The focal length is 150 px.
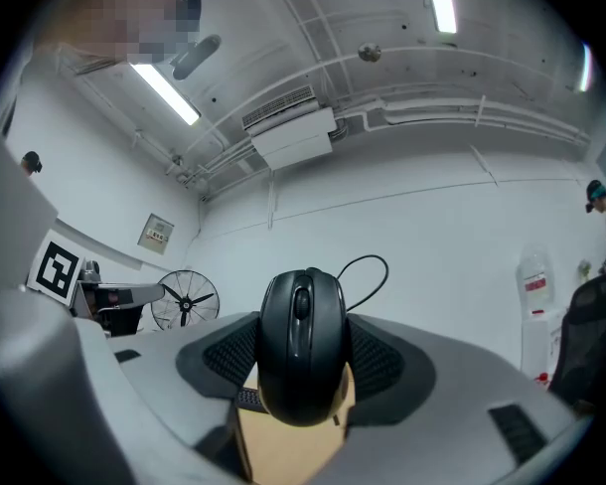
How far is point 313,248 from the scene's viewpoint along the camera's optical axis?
1408mm

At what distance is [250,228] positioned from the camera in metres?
1.907

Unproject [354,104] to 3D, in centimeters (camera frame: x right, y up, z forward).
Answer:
(53.9, 143.8, 118.9)

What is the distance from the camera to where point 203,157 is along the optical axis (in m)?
2.057

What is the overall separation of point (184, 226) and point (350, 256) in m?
2.800

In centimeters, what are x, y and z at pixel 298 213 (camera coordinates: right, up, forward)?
(-5.0, 33.1, 167.1)

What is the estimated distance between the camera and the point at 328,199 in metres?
1.577

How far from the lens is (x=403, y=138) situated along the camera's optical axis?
1.494 m

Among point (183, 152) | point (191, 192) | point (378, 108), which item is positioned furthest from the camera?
point (191, 192)

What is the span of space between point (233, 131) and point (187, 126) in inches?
27.39

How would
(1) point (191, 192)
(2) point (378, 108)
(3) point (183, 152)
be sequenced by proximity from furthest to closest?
(1) point (191, 192)
(3) point (183, 152)
(2) point (378, 108)

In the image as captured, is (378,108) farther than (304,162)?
No

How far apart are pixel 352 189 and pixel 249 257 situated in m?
1.387

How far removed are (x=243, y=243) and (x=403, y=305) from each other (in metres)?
1.799

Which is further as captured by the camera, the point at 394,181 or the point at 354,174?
the point at 354,174

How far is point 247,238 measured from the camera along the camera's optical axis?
73.10 inches

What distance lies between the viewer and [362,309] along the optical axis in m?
1.028

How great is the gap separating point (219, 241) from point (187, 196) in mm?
1287

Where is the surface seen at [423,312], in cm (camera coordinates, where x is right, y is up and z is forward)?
(84.7, -49.5, 83.3)

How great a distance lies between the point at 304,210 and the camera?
5.416ft

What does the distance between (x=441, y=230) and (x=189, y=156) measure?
353.3cm

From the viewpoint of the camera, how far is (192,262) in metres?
2.211

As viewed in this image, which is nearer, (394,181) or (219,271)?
(394,181)
